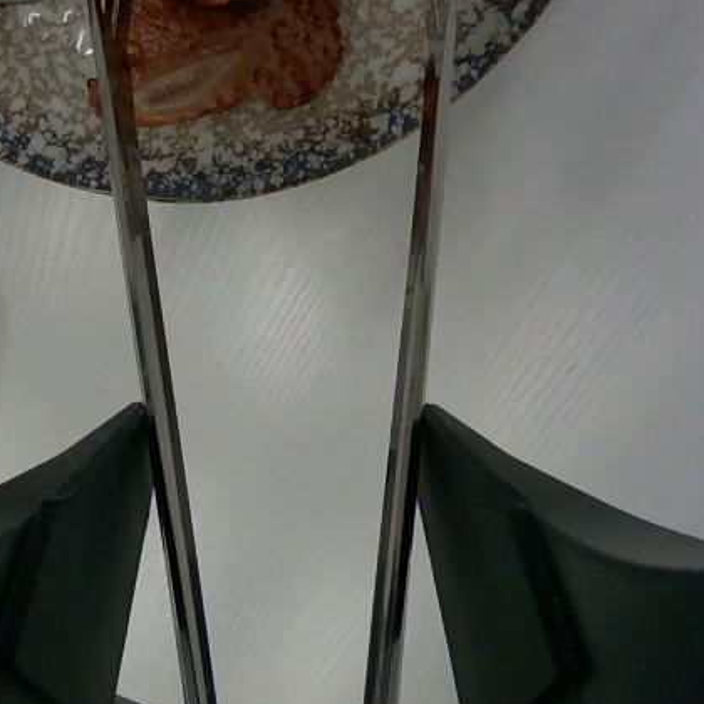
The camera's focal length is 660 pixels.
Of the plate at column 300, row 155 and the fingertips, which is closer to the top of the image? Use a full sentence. The plate at column 300, row 155 is nearer the top of the image than the fingertips.
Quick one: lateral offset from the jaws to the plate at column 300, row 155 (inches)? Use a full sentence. The lateral offset of the plate at column 300, row 155 from the gripper fingertips is 0.2 inches right.
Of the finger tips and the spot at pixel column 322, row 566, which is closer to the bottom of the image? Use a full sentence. The spot at pixel column 322, row 566 is nearer the bottom of the image than the finger tips.
